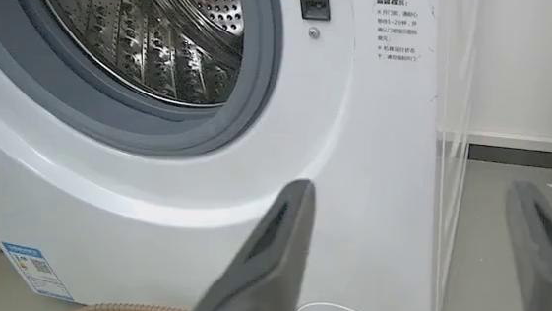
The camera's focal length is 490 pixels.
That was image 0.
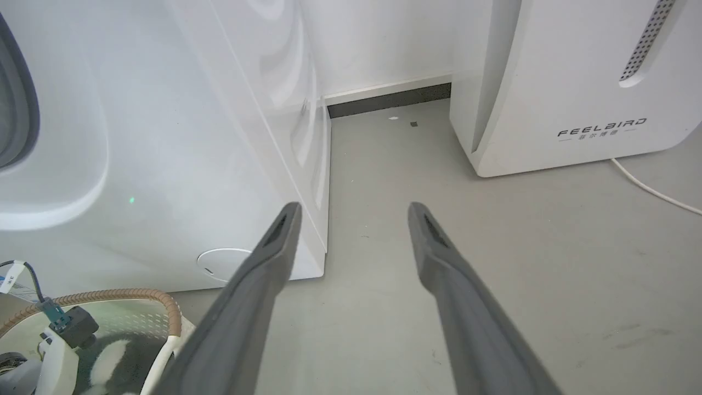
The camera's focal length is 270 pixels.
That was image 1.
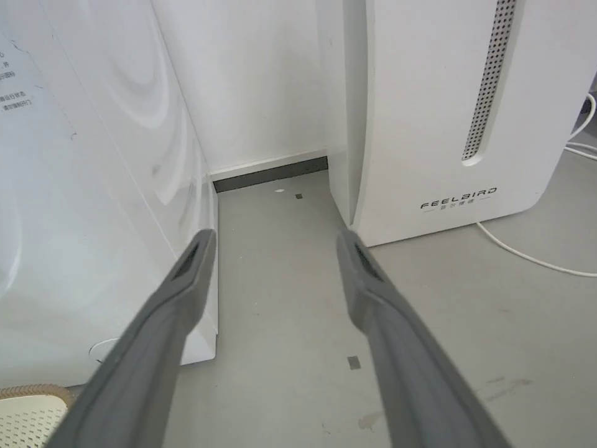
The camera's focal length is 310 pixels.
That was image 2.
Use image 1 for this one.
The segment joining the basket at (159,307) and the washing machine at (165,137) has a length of 23 centimeters.
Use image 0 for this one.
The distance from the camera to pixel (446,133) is 45 centimeters.
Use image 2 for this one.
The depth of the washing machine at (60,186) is 25 centimeters.
